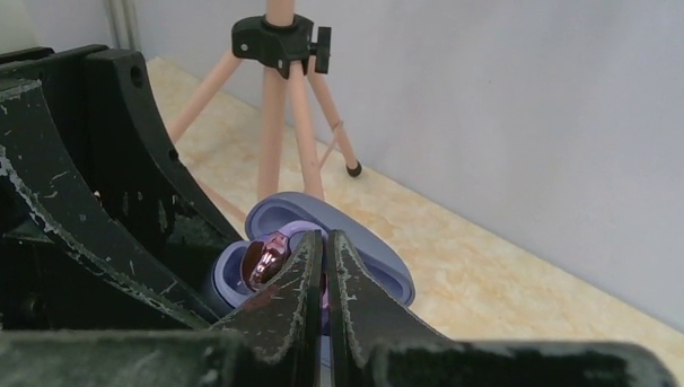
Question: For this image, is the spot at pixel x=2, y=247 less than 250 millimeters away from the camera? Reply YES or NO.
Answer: YES.

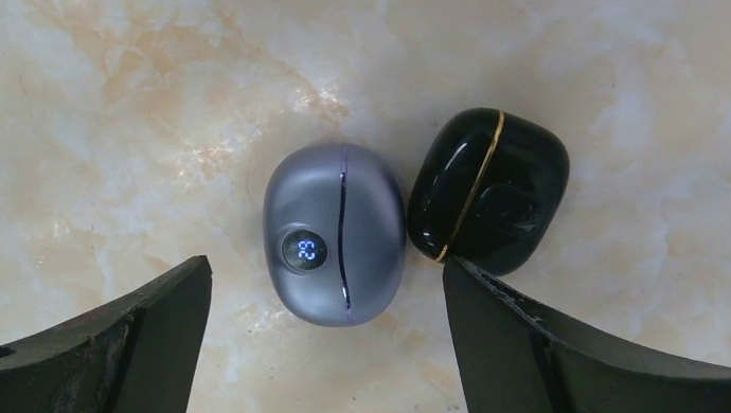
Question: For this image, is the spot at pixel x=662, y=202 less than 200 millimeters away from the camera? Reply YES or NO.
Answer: YES.

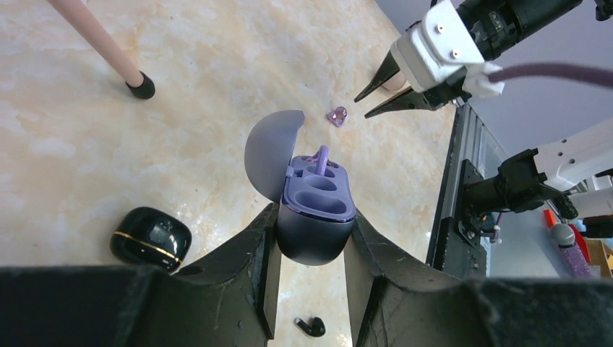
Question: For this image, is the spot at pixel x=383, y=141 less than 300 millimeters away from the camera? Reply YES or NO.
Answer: NO.

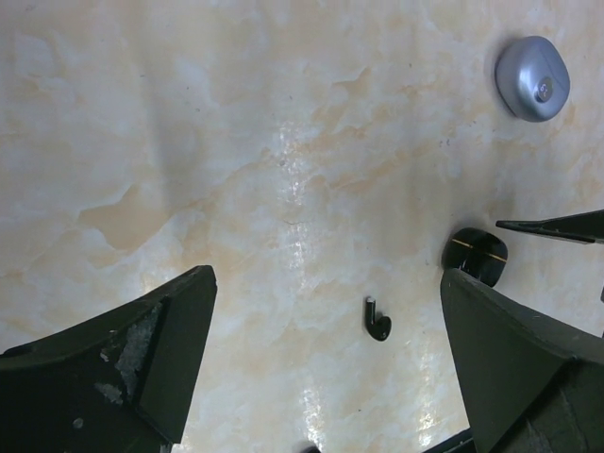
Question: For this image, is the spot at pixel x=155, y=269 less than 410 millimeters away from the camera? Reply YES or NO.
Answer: YES.

